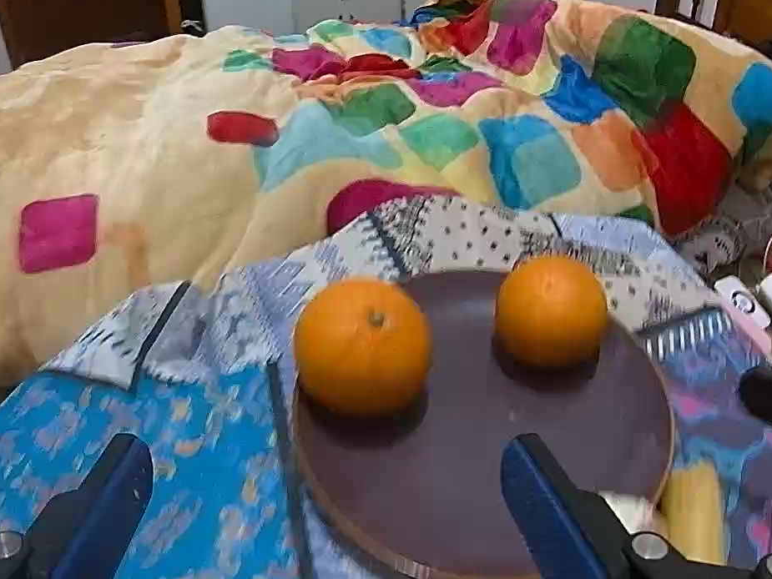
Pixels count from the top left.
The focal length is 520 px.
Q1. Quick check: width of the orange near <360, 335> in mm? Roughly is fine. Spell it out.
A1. Sixty-four millimetres.

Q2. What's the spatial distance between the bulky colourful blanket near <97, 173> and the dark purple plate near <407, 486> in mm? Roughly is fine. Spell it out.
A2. Four hundred fifty-one millimetres.

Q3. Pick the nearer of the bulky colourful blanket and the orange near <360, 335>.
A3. The orange.

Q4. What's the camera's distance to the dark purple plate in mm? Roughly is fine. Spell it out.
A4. Two hundred twenty-eight millimetres.

